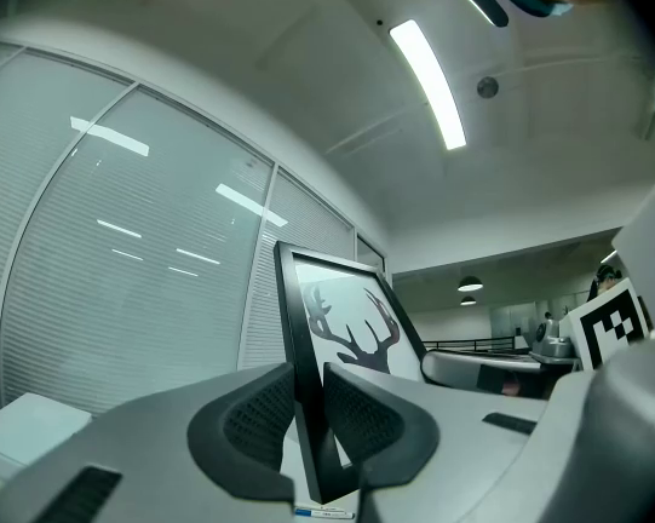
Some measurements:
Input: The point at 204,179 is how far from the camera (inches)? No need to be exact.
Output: 33
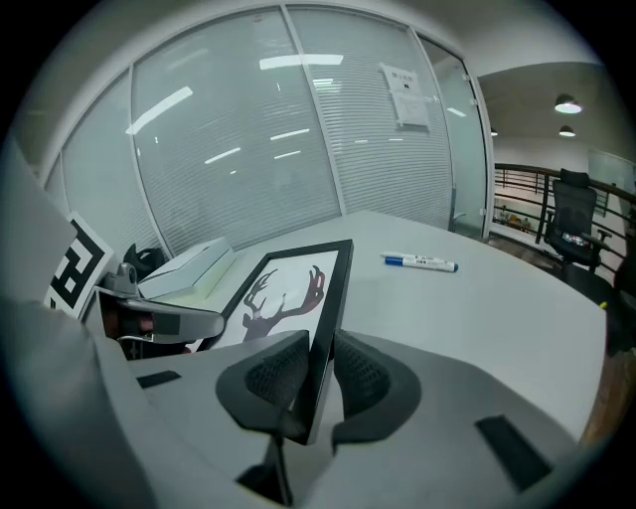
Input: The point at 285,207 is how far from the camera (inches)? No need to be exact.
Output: 32
